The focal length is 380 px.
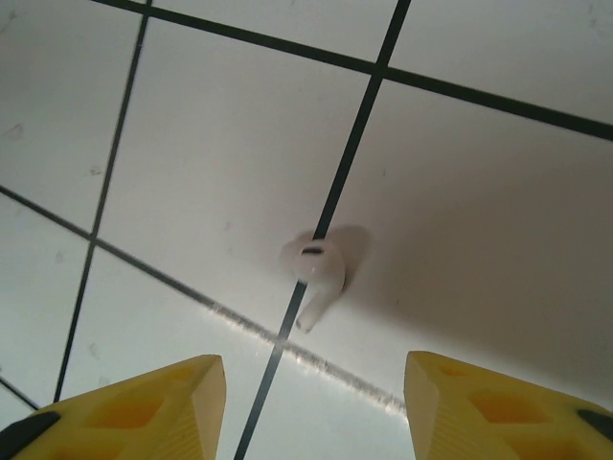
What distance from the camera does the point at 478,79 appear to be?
11.0cm

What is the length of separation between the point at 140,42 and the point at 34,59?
0.06m

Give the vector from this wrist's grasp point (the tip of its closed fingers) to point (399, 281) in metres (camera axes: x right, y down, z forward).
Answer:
(0.028, -0.019, 0.030)

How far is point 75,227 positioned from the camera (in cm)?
17.4

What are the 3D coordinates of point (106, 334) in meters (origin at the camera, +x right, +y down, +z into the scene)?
(-0.091, 0.046, 0.172)

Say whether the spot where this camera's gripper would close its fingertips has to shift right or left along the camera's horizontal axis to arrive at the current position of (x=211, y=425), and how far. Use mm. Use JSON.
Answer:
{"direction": "left", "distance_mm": 23}

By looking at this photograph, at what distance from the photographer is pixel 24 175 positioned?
0.603ft

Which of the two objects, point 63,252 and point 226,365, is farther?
point 63,252

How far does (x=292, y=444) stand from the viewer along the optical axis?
0.14 meters

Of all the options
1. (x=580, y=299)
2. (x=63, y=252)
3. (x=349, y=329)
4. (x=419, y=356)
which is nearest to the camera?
(x=419, y=356)

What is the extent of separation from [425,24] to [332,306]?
9.4cm

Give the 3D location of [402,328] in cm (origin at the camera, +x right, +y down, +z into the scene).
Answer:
(3.2, 3.1, 12.4)

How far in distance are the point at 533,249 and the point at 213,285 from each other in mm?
111

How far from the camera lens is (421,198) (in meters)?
0.12

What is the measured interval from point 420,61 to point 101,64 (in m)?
0.13

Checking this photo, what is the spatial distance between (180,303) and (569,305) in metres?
0.14

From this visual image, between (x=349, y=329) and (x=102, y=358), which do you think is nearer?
(x=349, y=329)

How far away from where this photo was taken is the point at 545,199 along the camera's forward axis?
0.11 metres

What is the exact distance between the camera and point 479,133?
0.11 m

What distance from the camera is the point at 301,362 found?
0.452ft

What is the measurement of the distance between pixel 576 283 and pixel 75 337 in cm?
20.4

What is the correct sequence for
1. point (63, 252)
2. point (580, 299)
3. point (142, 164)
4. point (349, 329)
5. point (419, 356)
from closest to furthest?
point (419, 356), point (580, 299), point (349, 329), point (142, 164), point (63, 252)

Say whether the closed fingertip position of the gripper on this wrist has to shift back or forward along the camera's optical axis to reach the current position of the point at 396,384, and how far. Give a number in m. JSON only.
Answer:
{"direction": "forward", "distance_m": 0.033}

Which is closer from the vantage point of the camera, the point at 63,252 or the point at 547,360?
the point at 547,360

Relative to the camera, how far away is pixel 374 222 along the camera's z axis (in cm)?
12.5

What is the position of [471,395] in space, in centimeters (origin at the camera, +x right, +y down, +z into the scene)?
(3.0, 3.0, 6.9)

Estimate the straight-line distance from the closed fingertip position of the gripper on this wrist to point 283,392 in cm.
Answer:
5.6
